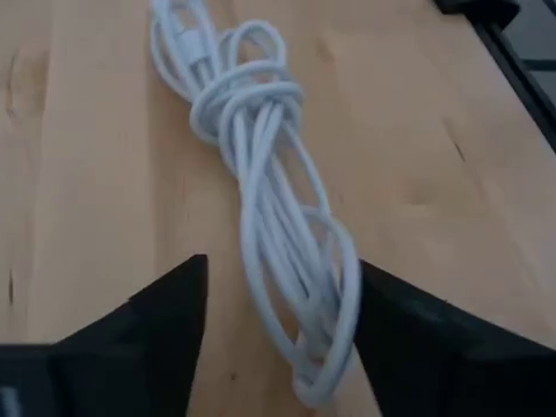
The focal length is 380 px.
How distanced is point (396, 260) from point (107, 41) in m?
0.167

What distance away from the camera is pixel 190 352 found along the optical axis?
0.084 m

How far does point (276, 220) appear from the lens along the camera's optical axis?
10.7 cm

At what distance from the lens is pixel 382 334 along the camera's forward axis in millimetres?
84

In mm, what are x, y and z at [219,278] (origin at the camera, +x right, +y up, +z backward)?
(-21, -25, -134)

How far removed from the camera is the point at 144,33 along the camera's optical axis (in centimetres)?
18.4

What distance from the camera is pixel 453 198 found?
179 millimetres

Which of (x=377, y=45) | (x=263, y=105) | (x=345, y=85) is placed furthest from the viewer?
(x=377, y=45)

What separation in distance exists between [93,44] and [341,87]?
124 millimetres

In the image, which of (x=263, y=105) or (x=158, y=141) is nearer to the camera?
(x=263, y=105)

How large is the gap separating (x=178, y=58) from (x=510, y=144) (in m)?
0.174

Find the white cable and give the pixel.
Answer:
[268,209]

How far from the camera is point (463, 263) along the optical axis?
16.2 centimetres

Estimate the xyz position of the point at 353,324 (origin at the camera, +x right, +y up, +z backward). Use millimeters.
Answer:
(18, -28, -93)

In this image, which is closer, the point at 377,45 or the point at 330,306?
the point at 330,306

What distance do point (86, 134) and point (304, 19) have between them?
0.141 meters

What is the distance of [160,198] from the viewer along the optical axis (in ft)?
0.470

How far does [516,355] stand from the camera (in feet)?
0.192
